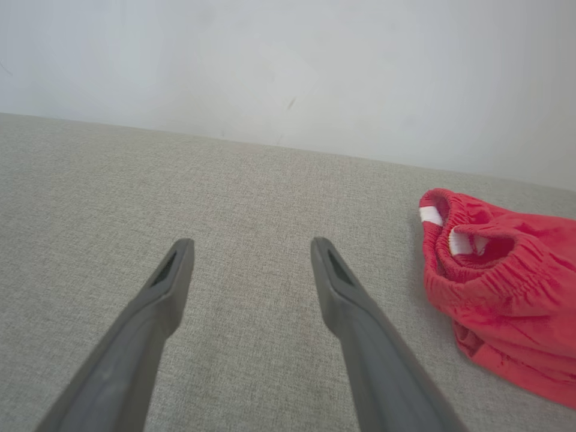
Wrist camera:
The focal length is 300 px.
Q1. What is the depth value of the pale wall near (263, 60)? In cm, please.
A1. 42.2

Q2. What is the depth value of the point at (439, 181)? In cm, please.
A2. 31.9

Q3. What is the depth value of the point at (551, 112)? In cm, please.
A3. 40.8

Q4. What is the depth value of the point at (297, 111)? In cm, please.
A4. 46.3

